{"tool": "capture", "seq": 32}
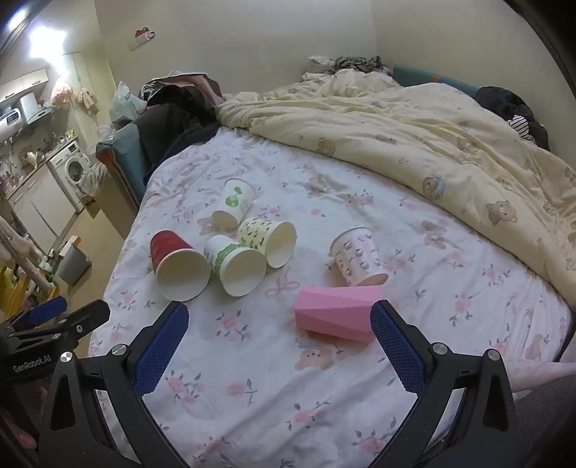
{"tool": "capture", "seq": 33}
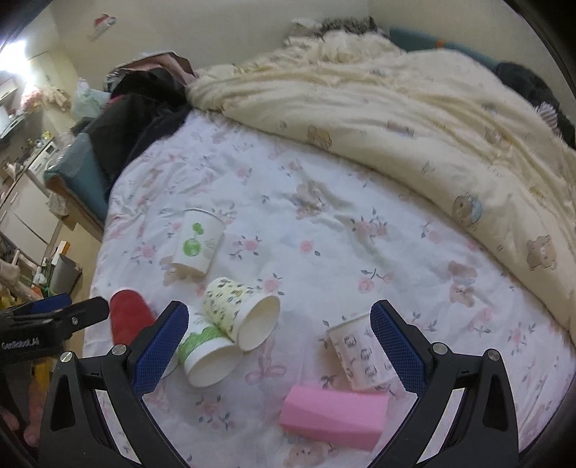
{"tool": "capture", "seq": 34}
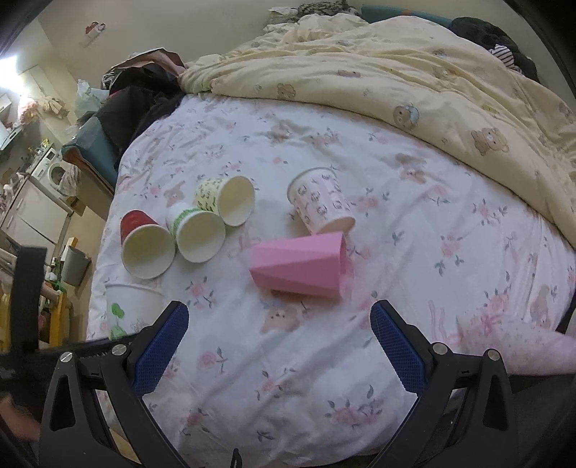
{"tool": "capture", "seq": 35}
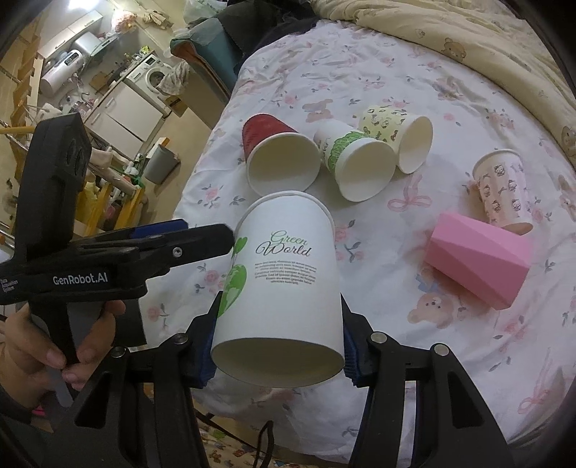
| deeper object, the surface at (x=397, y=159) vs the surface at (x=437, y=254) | The surface at (x=397, y=159) |
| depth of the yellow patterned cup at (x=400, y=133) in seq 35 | 176 millimeters |
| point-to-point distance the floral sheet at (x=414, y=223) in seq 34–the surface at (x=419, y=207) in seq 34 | 28 millimeters |
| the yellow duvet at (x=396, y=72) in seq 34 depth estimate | 348 millimeters |
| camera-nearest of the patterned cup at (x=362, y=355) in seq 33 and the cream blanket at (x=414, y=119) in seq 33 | The patterned cup |
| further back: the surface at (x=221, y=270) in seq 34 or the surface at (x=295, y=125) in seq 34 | The surface at (x=295, y=125) in seq 34 |
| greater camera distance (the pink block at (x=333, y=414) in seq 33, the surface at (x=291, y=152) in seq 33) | The surface at (x=291, y=152) in seq 33 |
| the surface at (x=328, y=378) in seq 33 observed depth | 206 millimeters |
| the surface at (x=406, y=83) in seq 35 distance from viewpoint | 266 millimeters |
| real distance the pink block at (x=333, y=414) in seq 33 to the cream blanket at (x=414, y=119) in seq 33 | 471 millimeters |
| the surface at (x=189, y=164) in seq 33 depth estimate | 473 millimeters |
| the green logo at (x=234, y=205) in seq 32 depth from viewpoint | 395 millimeters |
